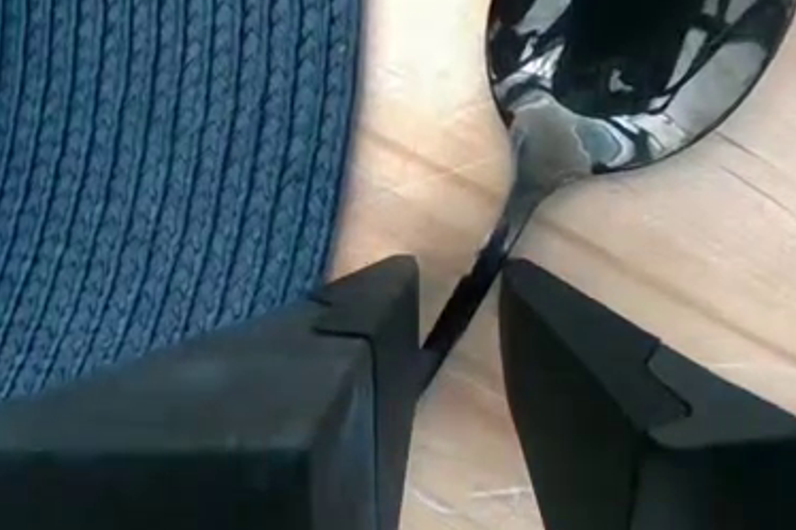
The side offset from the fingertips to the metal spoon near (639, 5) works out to 2.3 centimeters to the right.
